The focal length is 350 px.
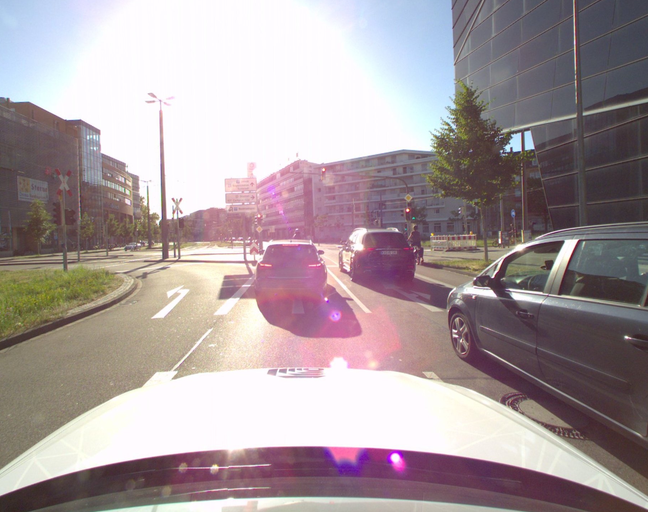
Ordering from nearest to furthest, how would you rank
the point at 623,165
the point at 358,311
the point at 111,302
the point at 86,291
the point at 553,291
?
1. the point at 553,291
2. the point at 358,311
3. the point at 111,302
4. the point at 86,291
5. the point at 623,165

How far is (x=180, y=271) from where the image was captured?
52.8 ft

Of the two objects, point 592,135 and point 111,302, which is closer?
point 111,302

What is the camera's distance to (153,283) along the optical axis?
1228 cm

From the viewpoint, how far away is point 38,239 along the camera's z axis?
153ft

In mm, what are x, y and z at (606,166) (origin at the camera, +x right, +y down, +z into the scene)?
(10602, -3410, 14184)

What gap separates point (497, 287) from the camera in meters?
3.88

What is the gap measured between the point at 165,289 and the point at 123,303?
1912 millimetres

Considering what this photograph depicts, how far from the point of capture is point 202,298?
337 inches

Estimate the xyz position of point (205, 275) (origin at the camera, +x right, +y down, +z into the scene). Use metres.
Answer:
(-4.97, 0.78, 13.96)

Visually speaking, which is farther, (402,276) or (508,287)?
(402,276)

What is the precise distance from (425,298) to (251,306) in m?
4.40

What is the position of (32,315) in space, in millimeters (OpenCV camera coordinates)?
(-5611, 1128, 6203)

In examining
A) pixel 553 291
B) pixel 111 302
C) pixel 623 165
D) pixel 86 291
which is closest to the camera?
pixel 553 291

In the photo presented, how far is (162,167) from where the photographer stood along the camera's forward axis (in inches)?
999

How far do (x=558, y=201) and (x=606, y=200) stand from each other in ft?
8.22

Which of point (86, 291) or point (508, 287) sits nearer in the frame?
point (508, 287)

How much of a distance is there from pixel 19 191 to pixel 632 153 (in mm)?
72756

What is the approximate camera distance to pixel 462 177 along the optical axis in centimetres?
1355

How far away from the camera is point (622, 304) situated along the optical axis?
8.15 ft

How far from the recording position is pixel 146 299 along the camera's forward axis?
9023 millimetres

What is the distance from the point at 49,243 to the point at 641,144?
78134 millimetres

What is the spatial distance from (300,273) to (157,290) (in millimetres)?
5272
